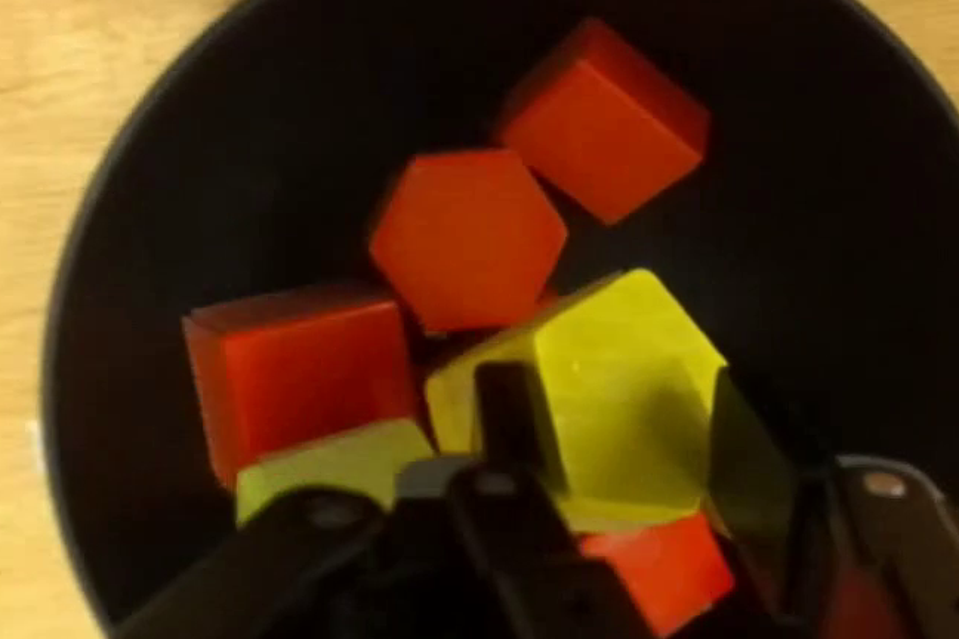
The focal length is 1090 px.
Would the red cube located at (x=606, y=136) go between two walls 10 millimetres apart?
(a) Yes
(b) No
(b) No
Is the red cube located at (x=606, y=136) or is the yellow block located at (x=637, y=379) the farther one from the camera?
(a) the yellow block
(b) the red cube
(b) the red cube
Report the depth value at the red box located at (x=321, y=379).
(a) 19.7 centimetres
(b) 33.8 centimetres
(a) 19.7 centimetres
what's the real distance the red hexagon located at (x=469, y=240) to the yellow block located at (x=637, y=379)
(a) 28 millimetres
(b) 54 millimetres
(b) 54 millimetres
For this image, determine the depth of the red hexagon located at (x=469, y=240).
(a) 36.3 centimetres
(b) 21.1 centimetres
(b) 21.1 centimetres
